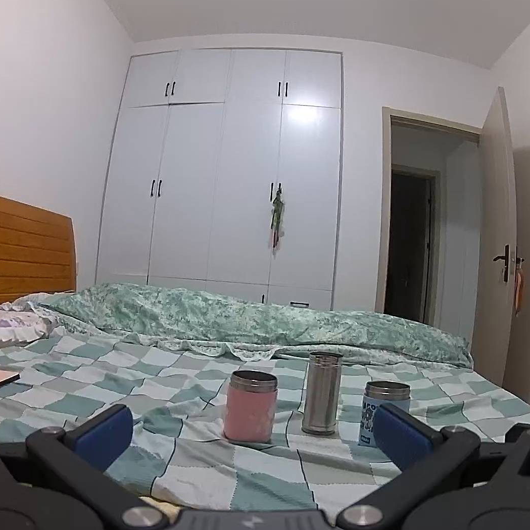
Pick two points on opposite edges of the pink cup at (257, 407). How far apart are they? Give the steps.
Physical size: about 7.8 cm
Endpoints: (227, 403), (275, 410)
Size in pixels = sqrt((275 - 227)^2 + (410 - 403)^2) = 49 px
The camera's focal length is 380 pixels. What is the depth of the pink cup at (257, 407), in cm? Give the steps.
Depth = focal length * physical size / size in pixels = 380 * 7.8 / 49 = 60.5 cm
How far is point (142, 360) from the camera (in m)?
1.112
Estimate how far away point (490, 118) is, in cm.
188.4
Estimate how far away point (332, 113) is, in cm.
241.0
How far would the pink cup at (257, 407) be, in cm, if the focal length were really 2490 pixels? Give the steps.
Depth = focal length * physical size / size in pixels = 2490 * 7.8 / 49 = 396.4 cm
